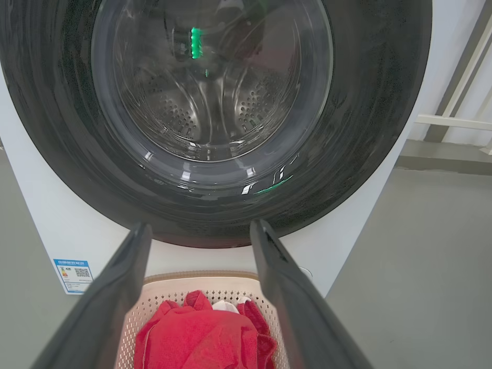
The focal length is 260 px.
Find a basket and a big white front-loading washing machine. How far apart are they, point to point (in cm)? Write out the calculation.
Basket: pixel (224, 285), depth ~ 46.5 cm
Big white front-loading washing machine: pixel (133, 85), depth ~ 32.1 cm
Offset across the image ~ 33.3 cm
Depth offset = 46.5 - 32.1 = 14.4 cm
Total distance = sqrt(offset across the image**2 + depth offset**2) = sqrt(33.3**2 + 14.4**2) = 36.3 cm
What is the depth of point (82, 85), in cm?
29.9
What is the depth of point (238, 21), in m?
0.276
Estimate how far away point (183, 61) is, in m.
0.304
